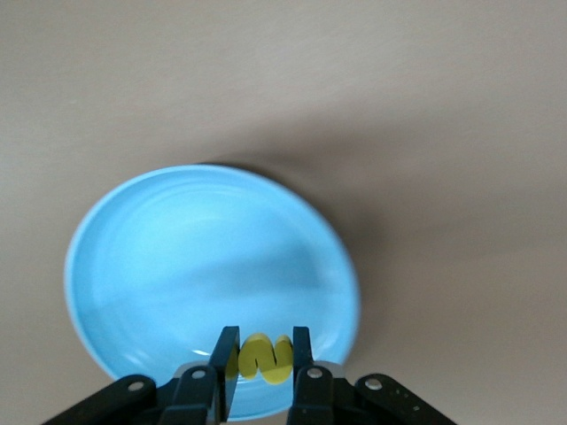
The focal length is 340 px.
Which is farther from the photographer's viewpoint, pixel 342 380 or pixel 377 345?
pixel 377 345

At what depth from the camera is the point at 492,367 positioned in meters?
0.269

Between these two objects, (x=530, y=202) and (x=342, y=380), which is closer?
(x=342, y=380)

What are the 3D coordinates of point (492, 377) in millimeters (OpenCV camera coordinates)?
(165, 129, 272)

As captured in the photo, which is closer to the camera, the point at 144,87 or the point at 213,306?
the point at 144,87

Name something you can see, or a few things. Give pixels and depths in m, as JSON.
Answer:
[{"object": "blue plate", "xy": [204, 256], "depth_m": 0.245}]

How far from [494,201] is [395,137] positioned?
0.082 m

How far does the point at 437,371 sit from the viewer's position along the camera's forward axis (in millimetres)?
272

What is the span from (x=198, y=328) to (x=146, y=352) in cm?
4.6

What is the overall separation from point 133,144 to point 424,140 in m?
0.192

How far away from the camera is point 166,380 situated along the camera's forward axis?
26.9cm

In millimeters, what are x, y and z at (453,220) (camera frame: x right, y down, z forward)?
(115, 3, 236)

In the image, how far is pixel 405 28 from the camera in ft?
0.664

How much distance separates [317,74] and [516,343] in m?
0.248

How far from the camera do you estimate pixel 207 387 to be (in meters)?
0.109

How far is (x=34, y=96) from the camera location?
0.729 feet

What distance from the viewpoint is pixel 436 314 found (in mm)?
258

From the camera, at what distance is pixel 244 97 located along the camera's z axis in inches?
8.58
